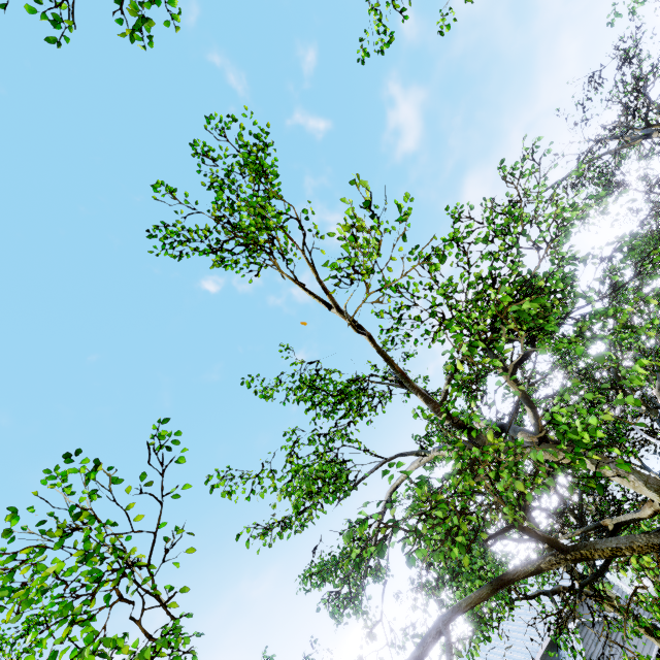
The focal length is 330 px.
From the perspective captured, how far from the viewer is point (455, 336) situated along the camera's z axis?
11.9 feet

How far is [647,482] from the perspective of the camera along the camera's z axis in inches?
218

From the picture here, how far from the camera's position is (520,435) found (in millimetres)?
7613

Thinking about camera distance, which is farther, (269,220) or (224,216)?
(224,216)

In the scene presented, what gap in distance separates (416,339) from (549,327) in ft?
16.5

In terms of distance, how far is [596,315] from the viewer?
6590 millimetres

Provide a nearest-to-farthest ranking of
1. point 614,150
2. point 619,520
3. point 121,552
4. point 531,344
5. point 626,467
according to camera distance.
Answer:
1. point 626,467
2. point 121,552
3. point 619,520
4. point 531,344
5. point 614,150

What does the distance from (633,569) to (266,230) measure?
1081 cm

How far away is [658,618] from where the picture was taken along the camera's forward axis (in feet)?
23.4

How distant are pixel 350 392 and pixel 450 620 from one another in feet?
15.0

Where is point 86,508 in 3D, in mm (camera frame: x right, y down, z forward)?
(-3000, 2201, 4059)

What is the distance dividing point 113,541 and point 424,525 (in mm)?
4660

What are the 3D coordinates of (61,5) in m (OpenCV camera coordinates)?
(-4.11, -4.97, 5.05)

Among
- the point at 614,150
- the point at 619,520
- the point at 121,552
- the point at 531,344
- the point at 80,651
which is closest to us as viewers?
the point at 80,651

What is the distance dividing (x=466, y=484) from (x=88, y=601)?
4936mm

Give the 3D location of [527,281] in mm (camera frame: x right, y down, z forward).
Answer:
(4187, -1038, 6996)

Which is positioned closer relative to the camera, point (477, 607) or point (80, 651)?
point (80, 651)

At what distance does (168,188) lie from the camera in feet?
23.4

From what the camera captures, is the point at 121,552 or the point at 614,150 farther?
the point at 614,150

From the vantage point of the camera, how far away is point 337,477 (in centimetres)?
841

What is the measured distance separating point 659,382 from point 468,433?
18.0ft

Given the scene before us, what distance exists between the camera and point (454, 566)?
8.04 metres

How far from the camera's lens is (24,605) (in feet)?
11.4
